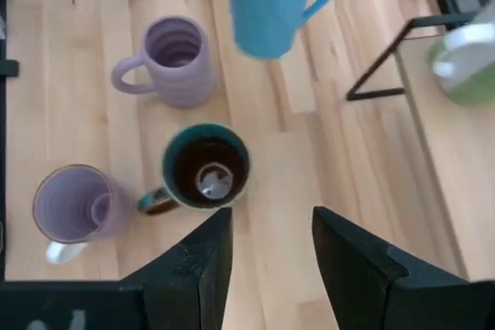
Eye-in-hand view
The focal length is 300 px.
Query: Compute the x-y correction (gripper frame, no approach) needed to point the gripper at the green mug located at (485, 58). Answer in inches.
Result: The in-plane displacement from the gripper axis to the green mug located at (485, 58) amounts to 7.4 inches to the right and 2.1 inches up.
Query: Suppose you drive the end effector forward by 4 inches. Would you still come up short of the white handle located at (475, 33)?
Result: yes
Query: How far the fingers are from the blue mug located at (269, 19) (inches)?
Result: It measures 10.3 inches.
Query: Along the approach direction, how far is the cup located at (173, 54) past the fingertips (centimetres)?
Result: Around 34.6 centimetres forward.
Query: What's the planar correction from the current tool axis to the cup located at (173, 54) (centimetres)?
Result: To line the gripper up with the cup located at (173, 54) in its own frame, it should move 11.4 centimetres to the left and 5.6 centimetres up.
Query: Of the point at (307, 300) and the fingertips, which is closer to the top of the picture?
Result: The fingertips are closer to the top edge than the point at (307, 300).
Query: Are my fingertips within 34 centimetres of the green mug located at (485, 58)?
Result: yes
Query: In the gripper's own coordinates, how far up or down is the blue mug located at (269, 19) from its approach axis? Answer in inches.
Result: For the arm to point straight at the blue mug located at (269, 19), its up/down shift in the gripper's frame is 3.5 inches up.
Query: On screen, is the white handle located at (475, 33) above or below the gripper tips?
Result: In the image, the white handle located at (475, 33) is above the gripper tips.
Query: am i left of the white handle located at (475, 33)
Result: yes
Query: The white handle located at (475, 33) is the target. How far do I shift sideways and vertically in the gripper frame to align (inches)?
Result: You'd move 6.7 inches to the right and 2.9 inches up.
